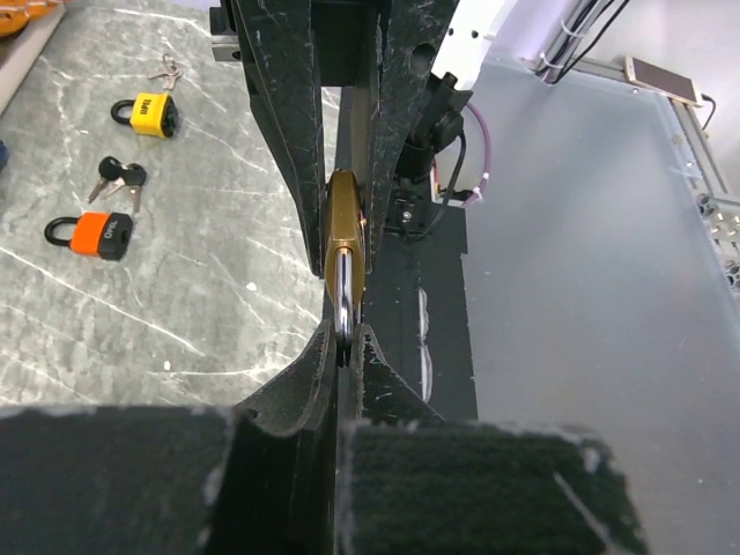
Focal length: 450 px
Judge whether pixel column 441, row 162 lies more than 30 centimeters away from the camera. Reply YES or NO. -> YES
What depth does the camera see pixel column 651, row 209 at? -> 63.8 centimeters
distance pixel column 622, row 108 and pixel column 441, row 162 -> 38.4 centimeters
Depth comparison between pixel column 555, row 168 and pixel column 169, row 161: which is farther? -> pixel column 555, row 168
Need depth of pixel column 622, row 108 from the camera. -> 74.2 centimeters
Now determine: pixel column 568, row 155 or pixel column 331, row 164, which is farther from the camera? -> pixel column 568, row 155
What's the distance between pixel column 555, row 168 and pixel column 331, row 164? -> 32.0 centimeters
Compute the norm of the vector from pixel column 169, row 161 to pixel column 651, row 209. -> 64.0 centimeters
